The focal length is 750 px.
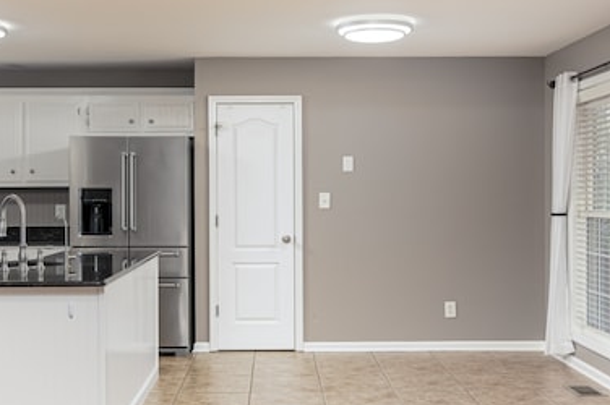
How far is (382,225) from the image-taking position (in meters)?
5.82

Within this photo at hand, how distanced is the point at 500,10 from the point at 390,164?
5.79 ft

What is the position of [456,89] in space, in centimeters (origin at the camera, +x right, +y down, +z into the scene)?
(117, -87, 581)

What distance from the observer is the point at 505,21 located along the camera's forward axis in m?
4.60

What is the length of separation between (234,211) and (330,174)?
797mm

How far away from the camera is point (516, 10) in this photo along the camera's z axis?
4314mm

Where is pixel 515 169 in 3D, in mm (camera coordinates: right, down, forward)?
(1617, -258, 5834)

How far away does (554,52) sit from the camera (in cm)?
560

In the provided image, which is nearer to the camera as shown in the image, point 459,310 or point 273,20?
point 273,20

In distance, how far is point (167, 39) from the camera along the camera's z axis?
16.4 feet

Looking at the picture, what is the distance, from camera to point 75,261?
4106mm

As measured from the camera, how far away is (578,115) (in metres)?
5.24

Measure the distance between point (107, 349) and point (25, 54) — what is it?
2.96 meters

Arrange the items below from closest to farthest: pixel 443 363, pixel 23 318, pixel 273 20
pixel 23 318, pixel 273 20, pixel 443 363

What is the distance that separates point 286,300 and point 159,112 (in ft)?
6.05

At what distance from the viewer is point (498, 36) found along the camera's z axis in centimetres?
504

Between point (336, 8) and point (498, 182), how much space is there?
230 cm

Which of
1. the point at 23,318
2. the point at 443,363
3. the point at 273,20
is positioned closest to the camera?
the point at 23,318

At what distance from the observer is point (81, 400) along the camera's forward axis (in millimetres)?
3343

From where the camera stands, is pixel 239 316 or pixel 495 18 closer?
pixel 495 18

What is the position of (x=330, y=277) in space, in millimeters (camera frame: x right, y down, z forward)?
(192, 583, 5811)

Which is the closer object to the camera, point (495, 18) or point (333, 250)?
point (495, 18)

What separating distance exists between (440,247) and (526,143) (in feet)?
3.41
